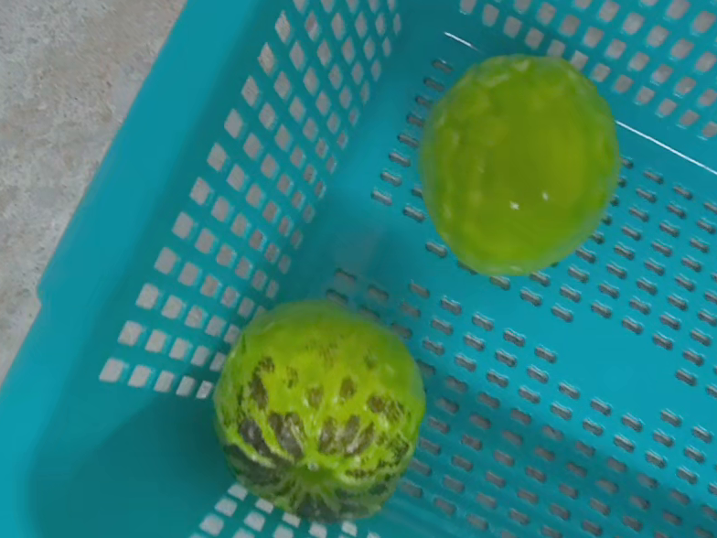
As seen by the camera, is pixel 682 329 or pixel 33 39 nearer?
pixel 682 329

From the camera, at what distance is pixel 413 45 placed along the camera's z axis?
0.877ft

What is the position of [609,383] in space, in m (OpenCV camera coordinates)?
(0.106, 0.046, 0.245)

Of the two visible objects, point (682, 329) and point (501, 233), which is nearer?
point (501, 233)

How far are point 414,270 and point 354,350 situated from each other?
7.1 cm

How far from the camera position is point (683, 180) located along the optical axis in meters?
0.257

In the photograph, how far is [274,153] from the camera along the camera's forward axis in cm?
20.8

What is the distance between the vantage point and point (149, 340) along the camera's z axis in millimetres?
182

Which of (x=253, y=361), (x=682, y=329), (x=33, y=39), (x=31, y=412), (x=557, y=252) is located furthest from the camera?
(x=33, y=39)

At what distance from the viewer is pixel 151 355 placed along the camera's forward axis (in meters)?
0.187

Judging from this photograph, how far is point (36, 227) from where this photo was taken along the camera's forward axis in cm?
26.5

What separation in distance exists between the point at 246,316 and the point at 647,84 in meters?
0.184

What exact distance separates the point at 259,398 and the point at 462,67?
0.525 feet

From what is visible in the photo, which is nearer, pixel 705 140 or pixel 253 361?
pixel 253 361

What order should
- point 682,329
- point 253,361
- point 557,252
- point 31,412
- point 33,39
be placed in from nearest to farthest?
point 31,412, point 253,361, point 557,252, point 682,329, point 33,39

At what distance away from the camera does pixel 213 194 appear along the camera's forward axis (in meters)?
0.186

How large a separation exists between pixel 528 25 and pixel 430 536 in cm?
19.6

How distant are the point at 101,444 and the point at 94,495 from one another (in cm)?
1.3

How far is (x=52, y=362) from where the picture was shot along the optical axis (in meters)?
0.156

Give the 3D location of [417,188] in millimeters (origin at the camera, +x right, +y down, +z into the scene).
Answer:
(26, -31, 259)

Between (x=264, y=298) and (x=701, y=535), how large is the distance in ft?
0.656

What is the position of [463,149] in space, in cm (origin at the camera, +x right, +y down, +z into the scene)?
(3.6, -3.7, 20.8)

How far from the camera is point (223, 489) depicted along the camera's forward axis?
203 millimetres
